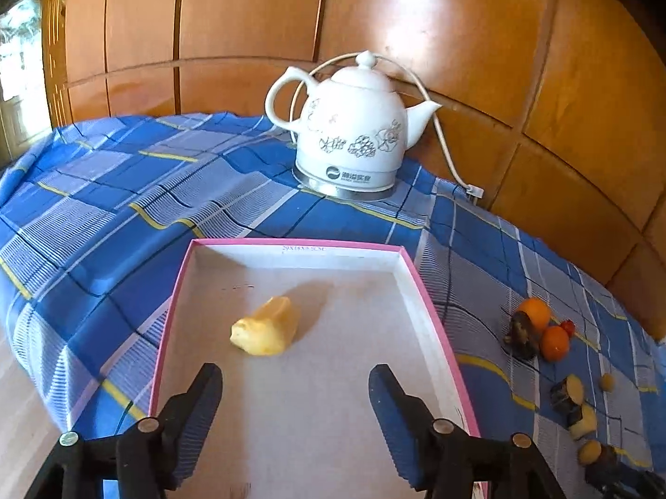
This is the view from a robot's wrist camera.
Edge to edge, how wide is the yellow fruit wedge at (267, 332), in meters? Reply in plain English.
In reality, the yellow fruit wedge at (267, 332) is 0.032 meters wide.
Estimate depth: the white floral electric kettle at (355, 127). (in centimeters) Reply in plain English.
The camera sees the white floral electric kettle at (355, 127) at a depth of 29.0 centimeters.
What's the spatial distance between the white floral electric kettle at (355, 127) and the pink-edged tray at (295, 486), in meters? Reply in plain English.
distance from the white floral electric kettle at (355, 127) to the pink-edged tray at (295, 486) is roughly 0.346 meters
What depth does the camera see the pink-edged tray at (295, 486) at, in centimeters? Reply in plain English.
The range from the camera to the pink-edged tray at (295, 486) is 13.7 centimeters.
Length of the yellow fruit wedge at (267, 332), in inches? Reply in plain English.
The longest visible dimension of the yellow fruit wedge at (267, 332) is 1.9 inches.
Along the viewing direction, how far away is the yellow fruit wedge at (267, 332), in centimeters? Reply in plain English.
The yellow fruit wedge at (267, 332) sits 17.5 centimeters from the camera.
